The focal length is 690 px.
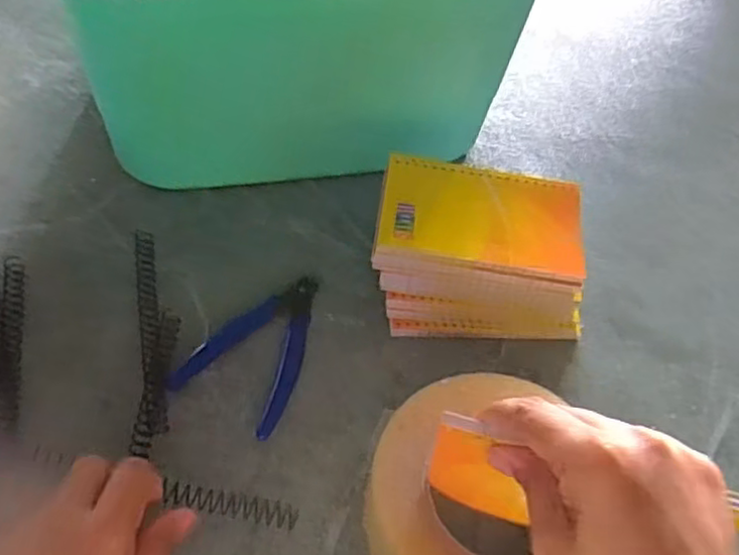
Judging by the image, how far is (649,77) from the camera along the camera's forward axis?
26.31 inches

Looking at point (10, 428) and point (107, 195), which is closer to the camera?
point (10, 428)

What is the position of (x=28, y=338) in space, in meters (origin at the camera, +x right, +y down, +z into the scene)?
(-0.215, 0.038, 0.431)

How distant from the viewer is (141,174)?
507 millimetres

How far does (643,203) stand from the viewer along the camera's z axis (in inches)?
22.19

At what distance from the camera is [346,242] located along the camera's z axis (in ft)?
1.645

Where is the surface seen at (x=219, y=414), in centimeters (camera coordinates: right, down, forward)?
(-9.1, 8.3, 41.5)

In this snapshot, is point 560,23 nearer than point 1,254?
No

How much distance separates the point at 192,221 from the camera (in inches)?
19.84

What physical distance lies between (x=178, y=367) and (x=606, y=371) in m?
0.278

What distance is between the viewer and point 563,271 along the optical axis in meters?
0.432

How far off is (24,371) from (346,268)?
21.5cm

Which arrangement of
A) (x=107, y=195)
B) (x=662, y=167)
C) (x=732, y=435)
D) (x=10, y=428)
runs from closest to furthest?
(x=10, y=428)
(x=732, y=435)
(x=107, y=195)
(x=662, y=167)

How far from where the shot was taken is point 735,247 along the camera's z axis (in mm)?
542

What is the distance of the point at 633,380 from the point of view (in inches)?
18.02

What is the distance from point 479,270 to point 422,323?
0.177 feet

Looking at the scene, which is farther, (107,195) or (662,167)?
(662,167)

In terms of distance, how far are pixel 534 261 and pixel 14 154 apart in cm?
39.4

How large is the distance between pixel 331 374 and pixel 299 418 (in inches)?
1.43

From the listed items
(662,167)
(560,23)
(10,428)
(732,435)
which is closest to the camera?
(10,428)

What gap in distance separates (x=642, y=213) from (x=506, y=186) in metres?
0.161

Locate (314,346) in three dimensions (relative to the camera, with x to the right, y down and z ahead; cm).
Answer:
(-3.6, 4.5, 45.0)

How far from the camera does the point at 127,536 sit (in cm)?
30.4
